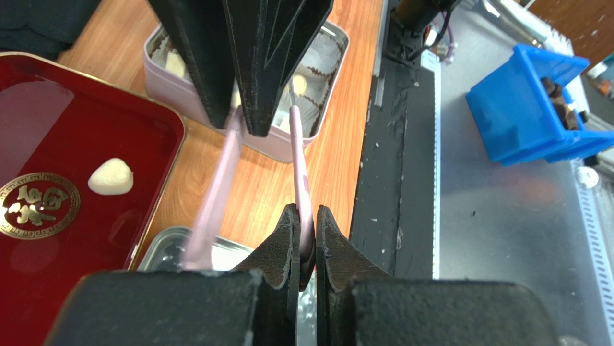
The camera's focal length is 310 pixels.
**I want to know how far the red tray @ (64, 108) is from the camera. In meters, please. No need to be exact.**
Maybe 0.28m.

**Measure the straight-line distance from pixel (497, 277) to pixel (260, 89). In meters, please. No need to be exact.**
I'd say 0.43m.

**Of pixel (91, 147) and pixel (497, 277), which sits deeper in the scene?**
Pixel (497, 277).

